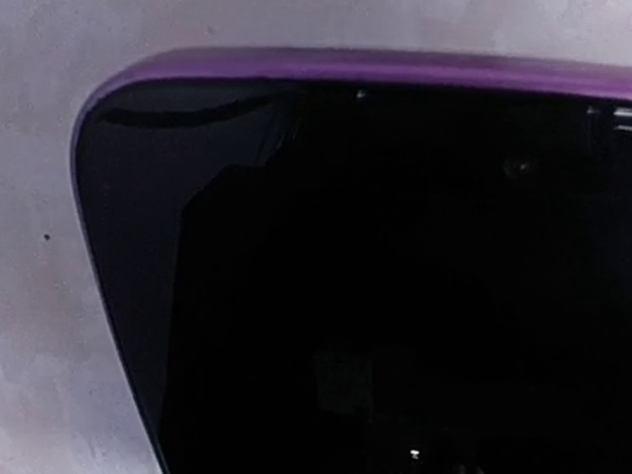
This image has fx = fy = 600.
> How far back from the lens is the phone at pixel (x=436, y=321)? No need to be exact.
Around 6 centimeters.
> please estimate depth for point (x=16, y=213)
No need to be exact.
Around 13 centimeters.
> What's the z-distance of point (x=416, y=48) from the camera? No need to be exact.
Around 11 centimeters.
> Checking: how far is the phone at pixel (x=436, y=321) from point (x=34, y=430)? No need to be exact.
Around 12 centimeters.
